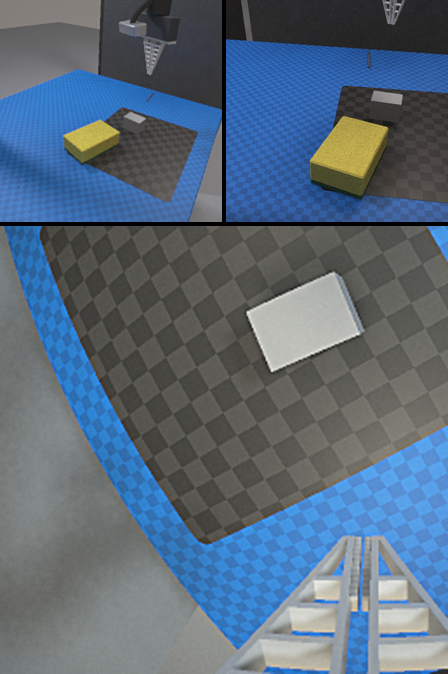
Pick the nearer of point column 252, row 539 and the block near column 304, row 320.
1: the block near column 304, row 320
2: point column 252, row 539

1

How much distance separates the camera from point column 141, row 593?
1: 68.8 centimeters
2: 19.3 centimeters
3: 29.5 centimeters
4: 45.0 centimeters

1

In this image, which is closer: point column 318, row 473 or point column 58, row 403?
1: point column 318, row 473
2: point column 58, row 403

1

In this image, which is closer: point column 330, row 278 or point column 353, row 648?
1: point column 330, row 278
2: point column 353, row 648

1

